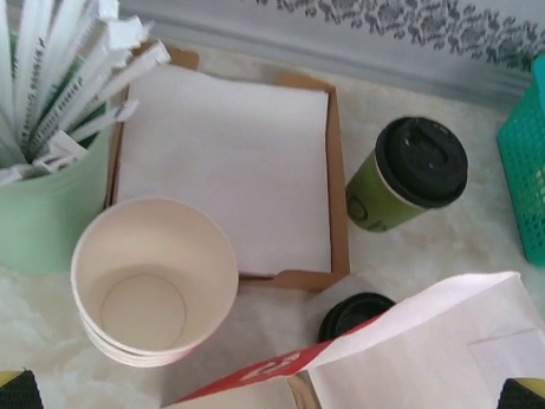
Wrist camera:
The segment joining the napkin tray at <226, 166> and the spot at pixel <225, 264> has a length of 18.3 centimetres.
The segment joining the spot at pixel <454, 254> and the takeout coffee at <409, 174> has a length of 18.1 centimetres.
Weighing the spot at pixel <323, 255> against the spot at pixel <530, 213> for camera distance, the nearer is the spot at pixel <323, 255>.
The takeout coffee at <409, 174> is at a depth of 38.8 centimetres.
The napkin tray at <226, 166> sits 43.8 centimetres from the camera.
